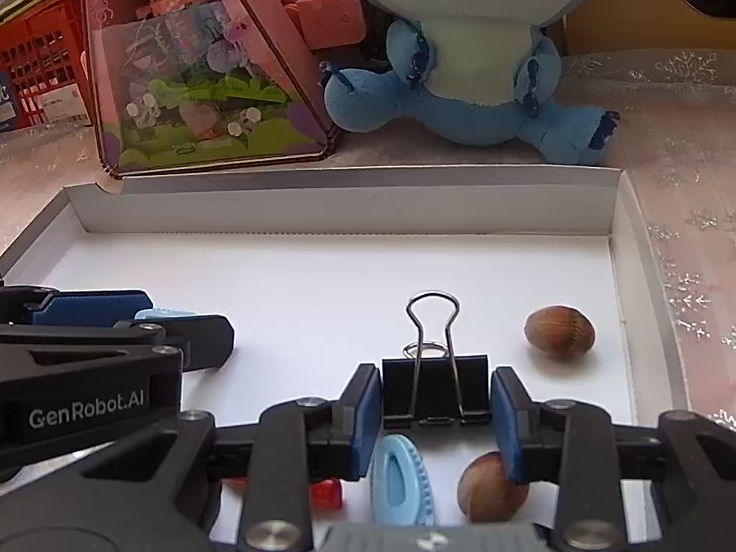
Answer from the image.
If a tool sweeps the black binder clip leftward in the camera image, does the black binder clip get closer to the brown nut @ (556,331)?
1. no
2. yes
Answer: 1
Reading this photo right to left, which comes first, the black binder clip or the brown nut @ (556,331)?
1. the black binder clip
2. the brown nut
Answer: 2
